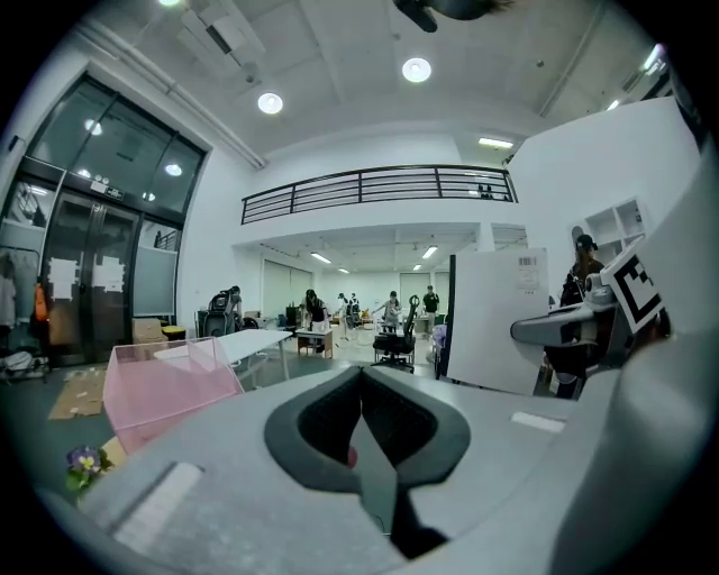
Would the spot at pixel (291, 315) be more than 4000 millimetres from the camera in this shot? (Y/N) Y
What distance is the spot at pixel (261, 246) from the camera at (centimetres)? approx. 440.5 centimetres
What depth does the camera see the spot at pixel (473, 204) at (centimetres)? approx. 245.4 centimetres
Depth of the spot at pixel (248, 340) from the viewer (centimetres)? approx. 128.3 centimetres
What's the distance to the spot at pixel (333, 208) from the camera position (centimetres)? approx. 302.3 centimetres
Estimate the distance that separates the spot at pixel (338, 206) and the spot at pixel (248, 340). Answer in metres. approx. 2.682 metres
